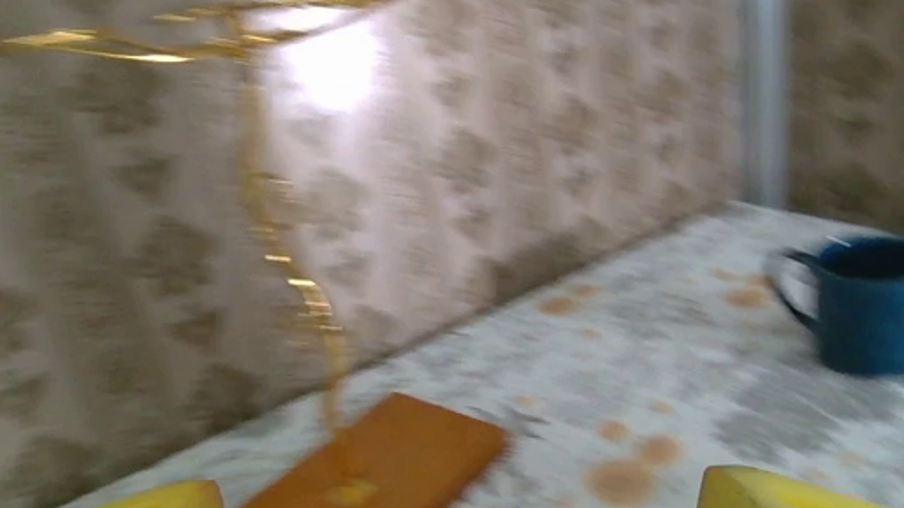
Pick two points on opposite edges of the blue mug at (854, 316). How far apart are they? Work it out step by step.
True span ≈ 10.9 cm
Endpoints: (854, 238), (854, 373)
Span in pixels = 373 − 238 = 135 px
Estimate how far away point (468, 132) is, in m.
0.671
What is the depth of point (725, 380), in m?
0.541
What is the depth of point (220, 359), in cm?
59.3
